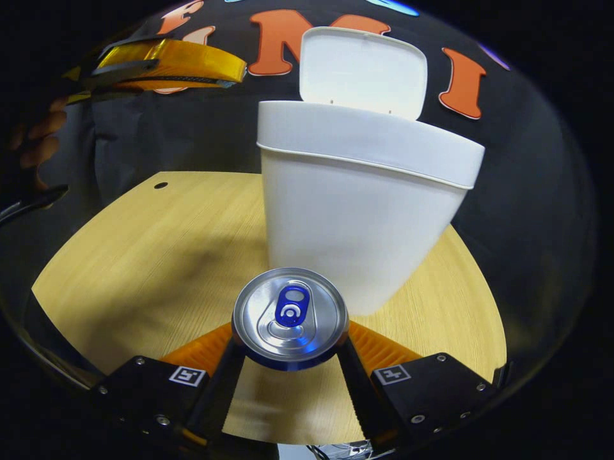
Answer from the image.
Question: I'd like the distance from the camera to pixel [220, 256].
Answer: 12.0in

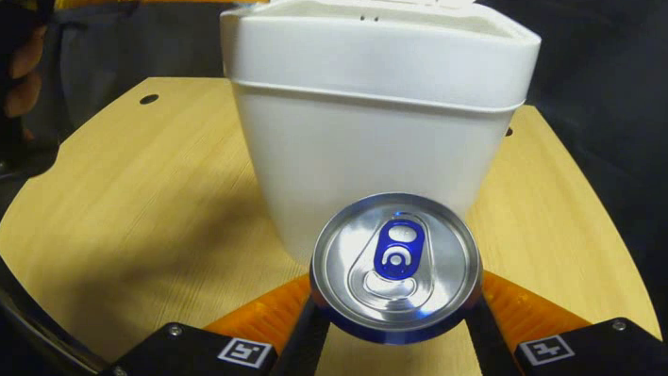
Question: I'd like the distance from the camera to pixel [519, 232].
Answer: 11.5in

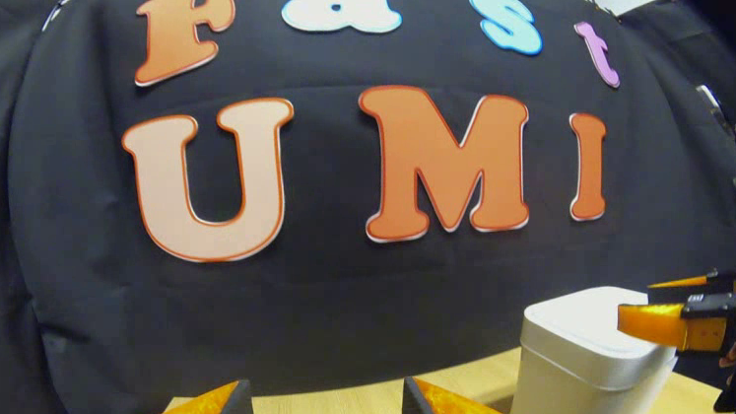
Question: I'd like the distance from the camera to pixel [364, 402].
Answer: 19.4in

